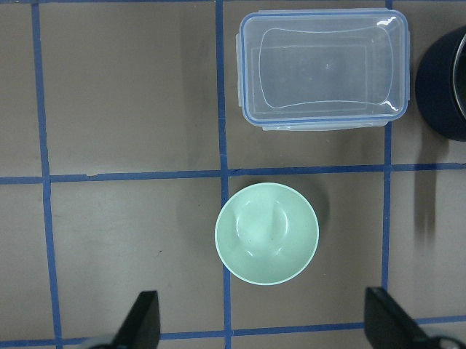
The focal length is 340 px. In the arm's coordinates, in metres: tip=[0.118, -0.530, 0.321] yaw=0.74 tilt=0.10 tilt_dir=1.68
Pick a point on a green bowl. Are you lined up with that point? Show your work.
Green bowl: at (267, 225)
Spot straight below the gripper: (231, 210)
Error right in the image ≈ 0.051 m
Error up in the image ≈ -0.025 m
Image right, in the arm's axes = (cos(yaw), sin(yaw)) = (cos(0.74), sin(0.74)) = (0.738, 0.674)
Image up, in the arm's axes = (-sin(yaw), cos(yaw)) = (-0.674, 0.738)
Move = error right × image right + error up × image up = 0.051 × (0.738, 0.674) + (-0.025) × (-0.674, 0.738) = (0.054, 0.016) m
New position = tip + move = (0.118, -0.530) + (0.054, 0.016) = (0.172, -0.514) m
Length of the move = √(0.054² + 0.016²) = 0.056 m
Lined up (within 0.02 m)? 0.056 ≥ 0.02, so no
